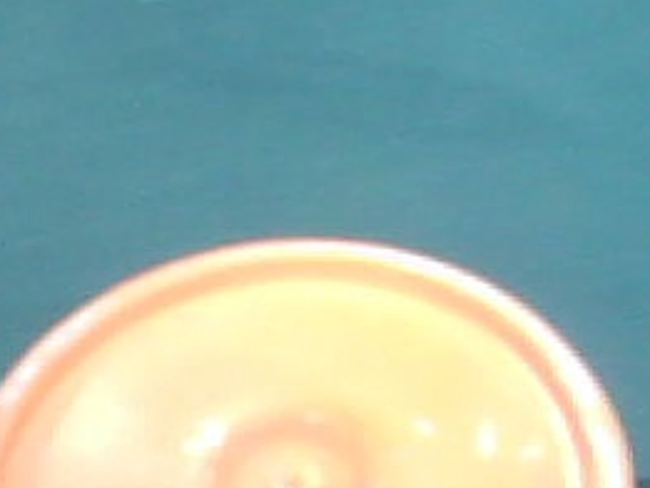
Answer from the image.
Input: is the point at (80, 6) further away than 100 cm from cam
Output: No
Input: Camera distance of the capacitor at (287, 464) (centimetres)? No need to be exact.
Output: Around 9 cm
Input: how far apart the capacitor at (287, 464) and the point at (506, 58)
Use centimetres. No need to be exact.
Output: Around 57 cm
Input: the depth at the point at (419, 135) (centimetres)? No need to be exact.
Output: Around 60 cm
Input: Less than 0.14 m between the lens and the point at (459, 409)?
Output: Yes
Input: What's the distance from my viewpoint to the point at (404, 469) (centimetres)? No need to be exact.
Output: Around 9 cm
